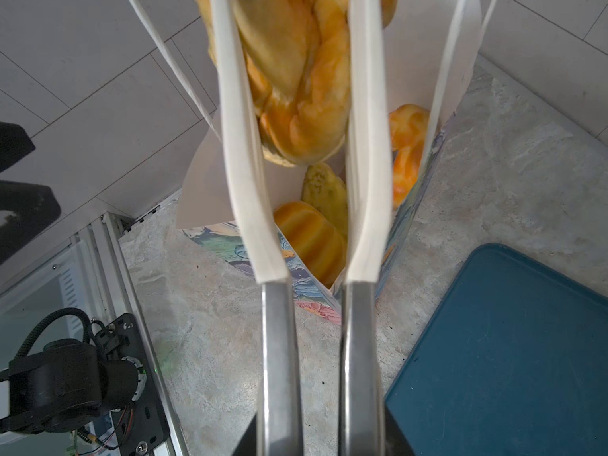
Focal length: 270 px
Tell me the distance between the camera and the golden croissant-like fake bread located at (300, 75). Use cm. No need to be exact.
roughly 9 cm

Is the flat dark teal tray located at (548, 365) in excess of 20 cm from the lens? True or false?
true

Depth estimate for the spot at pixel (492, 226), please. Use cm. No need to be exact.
roughly 37 cm

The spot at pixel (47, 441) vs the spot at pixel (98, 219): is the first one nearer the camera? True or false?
true

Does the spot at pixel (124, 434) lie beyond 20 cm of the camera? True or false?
true

